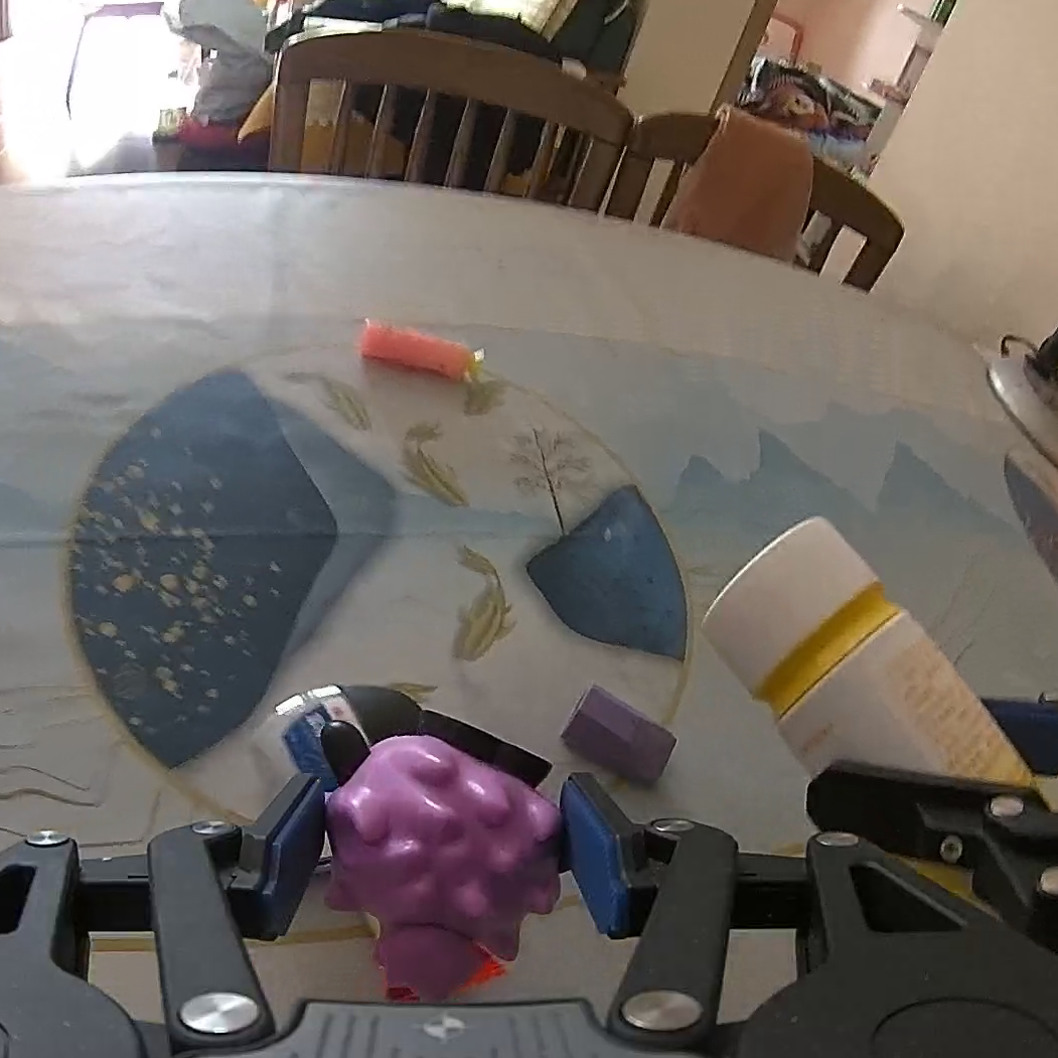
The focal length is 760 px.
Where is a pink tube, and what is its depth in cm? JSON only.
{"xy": [397, 345], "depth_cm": 33.5}
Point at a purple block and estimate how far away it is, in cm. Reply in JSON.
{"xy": [603, 728], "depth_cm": 23.6}
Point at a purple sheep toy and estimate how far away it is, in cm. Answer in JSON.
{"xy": [447, 846], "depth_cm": 13.1}
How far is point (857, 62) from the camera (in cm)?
298.0
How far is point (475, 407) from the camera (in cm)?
33.7
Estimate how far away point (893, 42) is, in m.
2.602
